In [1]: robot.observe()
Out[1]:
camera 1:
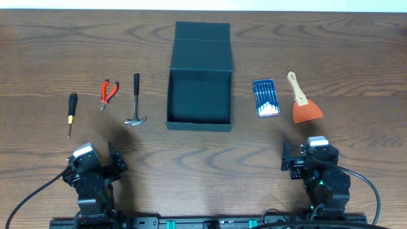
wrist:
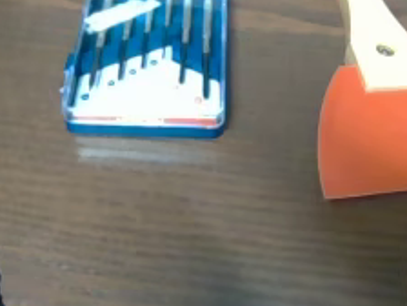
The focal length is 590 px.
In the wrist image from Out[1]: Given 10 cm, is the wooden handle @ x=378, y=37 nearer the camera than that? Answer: No.
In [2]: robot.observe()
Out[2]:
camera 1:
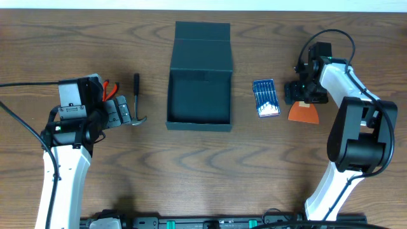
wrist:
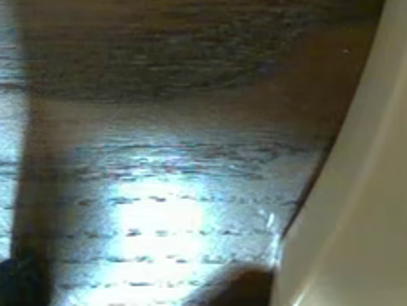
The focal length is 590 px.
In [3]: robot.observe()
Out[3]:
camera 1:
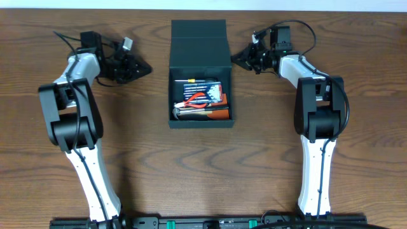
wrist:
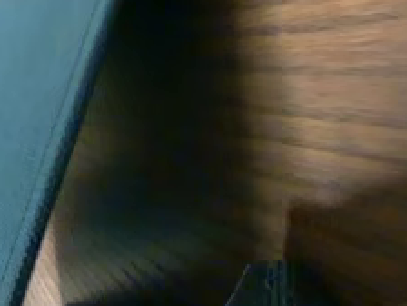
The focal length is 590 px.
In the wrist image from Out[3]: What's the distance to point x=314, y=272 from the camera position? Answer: Around 10 cm.
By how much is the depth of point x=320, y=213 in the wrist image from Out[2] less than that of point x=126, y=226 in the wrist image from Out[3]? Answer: 10 cm.
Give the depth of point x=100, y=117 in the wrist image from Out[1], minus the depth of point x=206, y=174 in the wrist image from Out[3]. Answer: 14 cm.
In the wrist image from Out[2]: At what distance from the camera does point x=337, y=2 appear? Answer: Around 8 cm.
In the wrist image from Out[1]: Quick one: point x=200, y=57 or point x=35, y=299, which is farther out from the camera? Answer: Point x=200, y=57.
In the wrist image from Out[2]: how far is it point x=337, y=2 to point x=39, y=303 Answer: Around 7 cm.
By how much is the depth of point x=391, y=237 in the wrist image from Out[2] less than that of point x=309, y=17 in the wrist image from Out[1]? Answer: 24 cm.
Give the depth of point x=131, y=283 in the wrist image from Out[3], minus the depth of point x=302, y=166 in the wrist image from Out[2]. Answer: 10 cm.
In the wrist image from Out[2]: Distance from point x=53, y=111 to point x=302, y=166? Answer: Around 4 cm.
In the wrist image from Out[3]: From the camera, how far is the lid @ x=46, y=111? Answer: Around 11 cm.
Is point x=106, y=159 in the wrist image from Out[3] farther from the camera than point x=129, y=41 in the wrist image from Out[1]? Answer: No.
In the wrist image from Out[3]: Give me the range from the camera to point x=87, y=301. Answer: Around 25 cm.
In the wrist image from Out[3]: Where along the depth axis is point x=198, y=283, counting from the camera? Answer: Around 14 cm.
